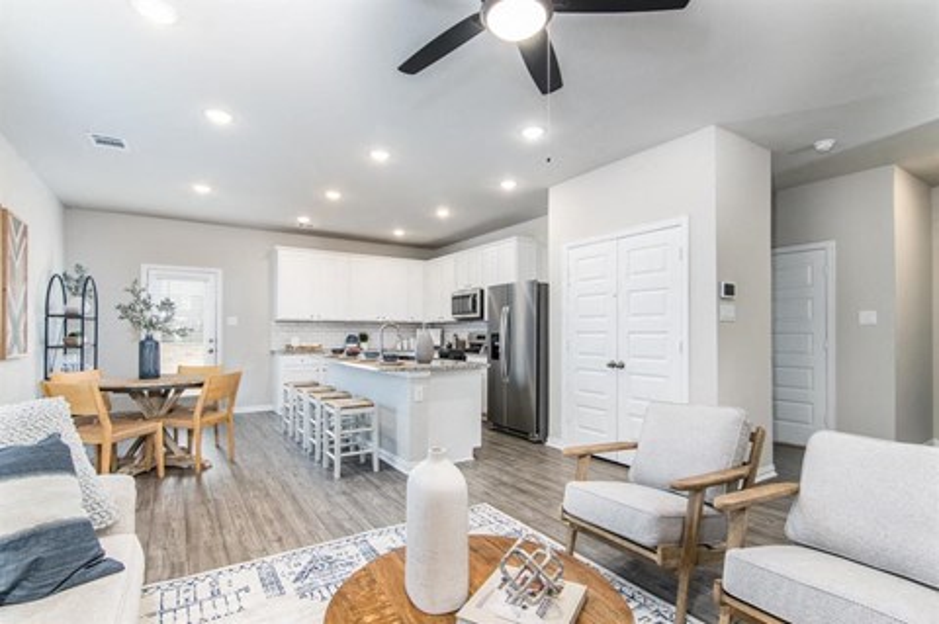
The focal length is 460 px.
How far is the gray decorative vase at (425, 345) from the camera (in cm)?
427.3
